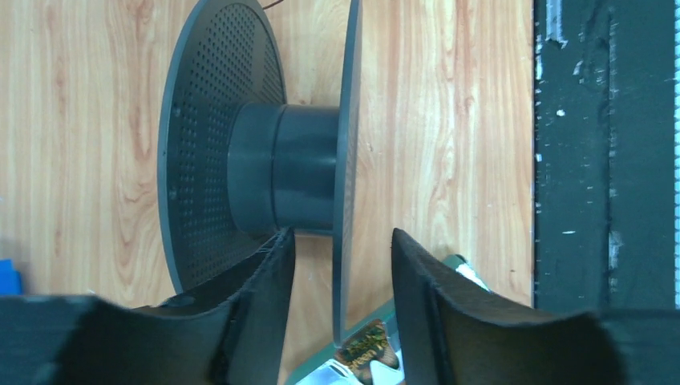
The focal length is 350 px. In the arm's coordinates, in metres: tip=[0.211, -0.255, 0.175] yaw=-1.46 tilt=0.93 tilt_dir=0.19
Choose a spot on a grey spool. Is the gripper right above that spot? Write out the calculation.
Grey spool: pixel (258, 152)
Going straight down, the gripper lands at: (361, 221)
Error right in the image ≈ -0.047 m
Error up in the image ≈ 0.039 m
Image right, in the arm's axes = (cos(yaw), sin(yaw)) = (cos(-1.46), sin(-1.46)) = (0.111, -0.994)
Image up, in the arm's axes = (-sin(yaw), cos(yaw)) = (0.994, 0.111)
Move = error right * image right + error up * image up = -0.047 * (0.111, -0.994) + 0.039 * (0.994, 0.111) = (0.034, 0.051) m
Target = tip + move = (0.211, -0.255) + (0.034, 0.051) = (0.245, -0.204) m
Distance to move = sqrt(0.034^2 + 0.051^2) = 0.061 m
Lined up (within 0.02 m)? 0.061 >= 0.02, so no
